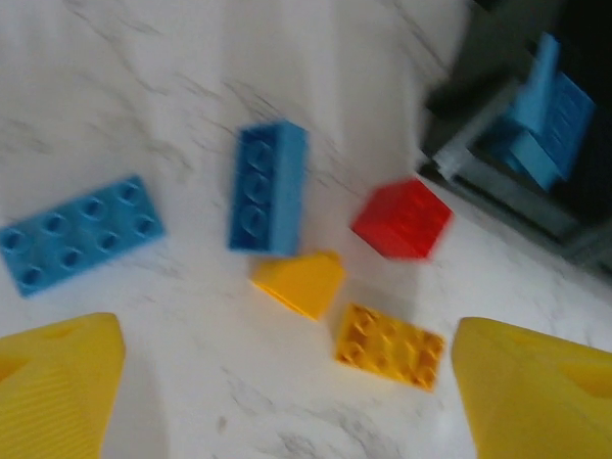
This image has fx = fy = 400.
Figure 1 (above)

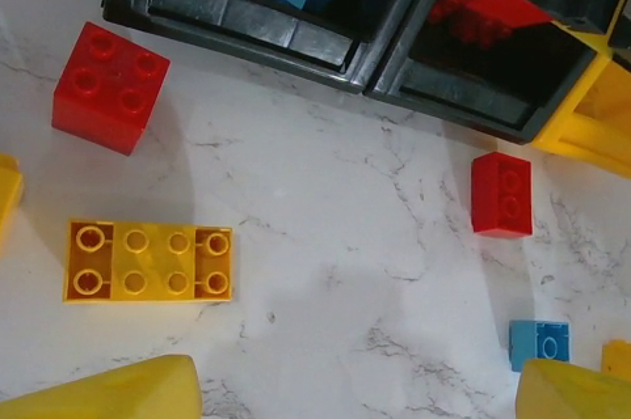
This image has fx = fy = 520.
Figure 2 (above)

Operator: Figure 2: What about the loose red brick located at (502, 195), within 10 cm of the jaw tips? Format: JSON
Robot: {"result": false}
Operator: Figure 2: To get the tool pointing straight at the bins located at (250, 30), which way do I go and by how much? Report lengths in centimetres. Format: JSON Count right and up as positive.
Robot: {"right_cm": -4.9, "up_cm": 3.6}
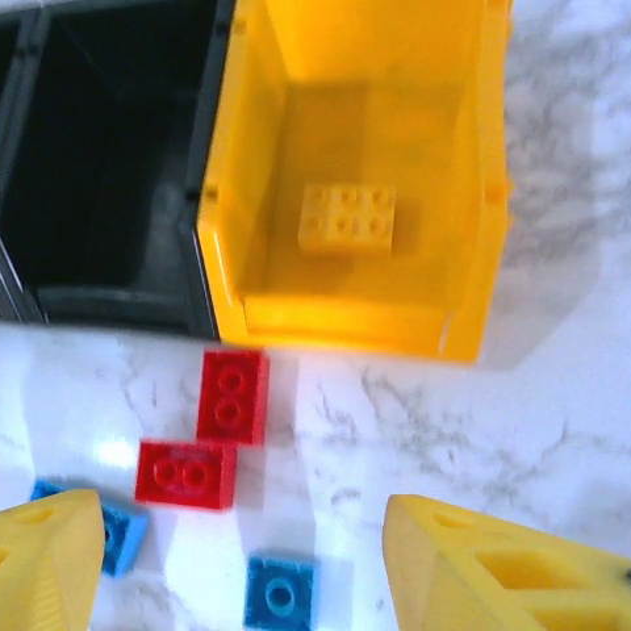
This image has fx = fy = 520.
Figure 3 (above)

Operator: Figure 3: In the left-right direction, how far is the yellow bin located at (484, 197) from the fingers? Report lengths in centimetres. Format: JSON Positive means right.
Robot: {"right_cm": 9.1}
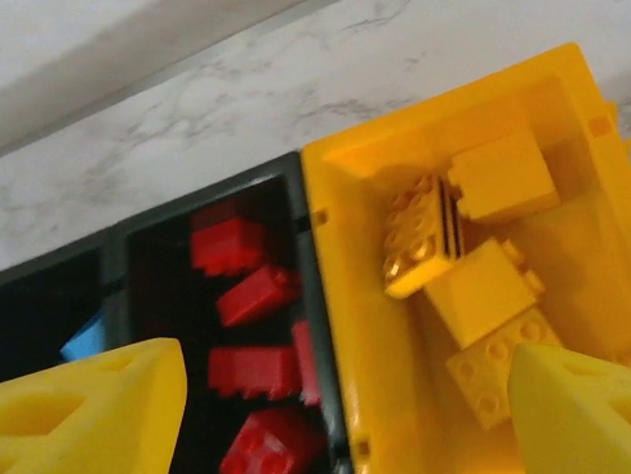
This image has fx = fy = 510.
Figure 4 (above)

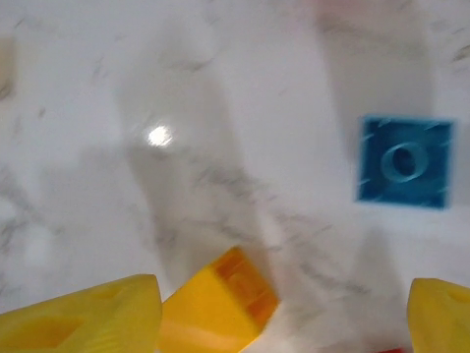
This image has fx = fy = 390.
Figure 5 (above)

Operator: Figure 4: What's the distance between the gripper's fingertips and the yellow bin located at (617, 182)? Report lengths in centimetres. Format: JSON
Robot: {"result_cm": 12.1}
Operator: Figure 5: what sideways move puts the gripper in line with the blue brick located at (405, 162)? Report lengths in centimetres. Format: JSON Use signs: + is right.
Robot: {"right_cm": 4.3}
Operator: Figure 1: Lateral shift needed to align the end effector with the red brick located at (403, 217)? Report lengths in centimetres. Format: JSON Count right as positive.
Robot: {"right_cm": 5.6}
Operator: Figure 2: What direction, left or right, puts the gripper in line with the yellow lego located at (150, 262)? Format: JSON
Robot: {"result": "left"}
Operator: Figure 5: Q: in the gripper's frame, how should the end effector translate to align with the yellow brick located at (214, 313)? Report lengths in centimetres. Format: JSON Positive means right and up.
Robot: {"right_cm": -2.5, "up_cm": -4.1}
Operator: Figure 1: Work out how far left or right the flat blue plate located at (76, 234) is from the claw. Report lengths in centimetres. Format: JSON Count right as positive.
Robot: {"right_cm": -9.0}
